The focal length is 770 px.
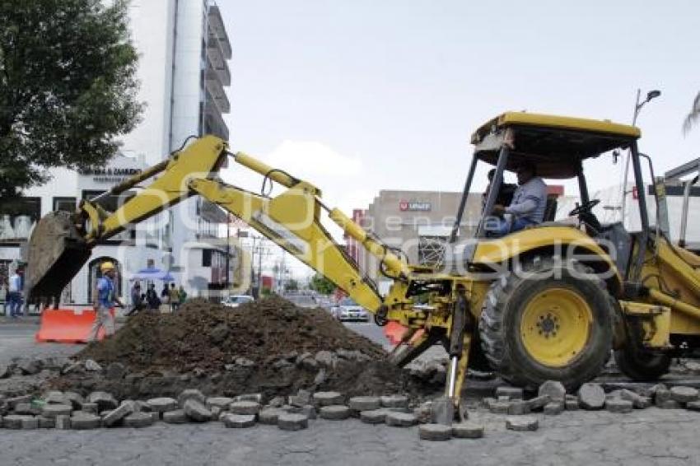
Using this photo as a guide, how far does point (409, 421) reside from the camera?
643cm

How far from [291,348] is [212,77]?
6224cm

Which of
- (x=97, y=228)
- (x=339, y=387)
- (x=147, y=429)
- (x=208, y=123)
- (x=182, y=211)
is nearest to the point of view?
(x=147, y=429)

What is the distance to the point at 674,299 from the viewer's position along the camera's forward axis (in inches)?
324

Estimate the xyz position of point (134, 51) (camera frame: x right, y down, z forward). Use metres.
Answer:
(-7.13, -6.01, 25.56)

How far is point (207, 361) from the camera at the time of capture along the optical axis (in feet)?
30.2

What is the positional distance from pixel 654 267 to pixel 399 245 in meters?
2.88

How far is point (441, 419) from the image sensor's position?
6.27 m

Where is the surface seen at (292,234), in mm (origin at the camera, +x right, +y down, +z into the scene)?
(-654, 14, 8812)

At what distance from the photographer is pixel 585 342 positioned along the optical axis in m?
7.49

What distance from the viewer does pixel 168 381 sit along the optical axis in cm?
801

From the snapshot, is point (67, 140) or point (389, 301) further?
point (67, 140)

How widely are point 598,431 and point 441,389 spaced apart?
2.32 meters

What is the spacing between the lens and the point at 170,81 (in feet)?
192

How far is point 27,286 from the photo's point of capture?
9391 millimetres

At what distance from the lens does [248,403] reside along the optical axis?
22.6 feet

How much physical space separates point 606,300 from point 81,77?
20.2 meters

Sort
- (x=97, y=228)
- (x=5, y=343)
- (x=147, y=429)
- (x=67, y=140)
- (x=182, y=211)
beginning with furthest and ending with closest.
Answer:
1. (x=182, y=211)
2. (x=67, y=140)
3. (x=5, y=343)
4. (x=97, y=228)
5. (x=147, y=429)

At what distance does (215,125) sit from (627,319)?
65.7 metres

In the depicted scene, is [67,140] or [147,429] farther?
[67,140]

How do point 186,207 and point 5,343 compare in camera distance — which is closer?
point 5,343

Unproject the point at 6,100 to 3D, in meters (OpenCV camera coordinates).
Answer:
(-10.02, -3.87, 22.48)

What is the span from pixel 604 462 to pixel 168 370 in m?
5.30
